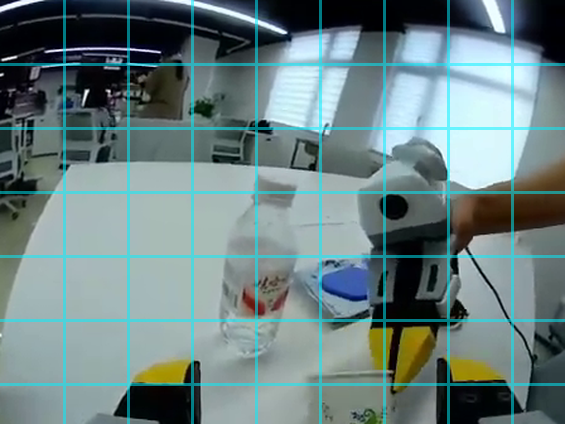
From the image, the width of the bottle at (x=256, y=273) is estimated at 5.7 cm.
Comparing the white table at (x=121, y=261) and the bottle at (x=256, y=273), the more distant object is the white table.
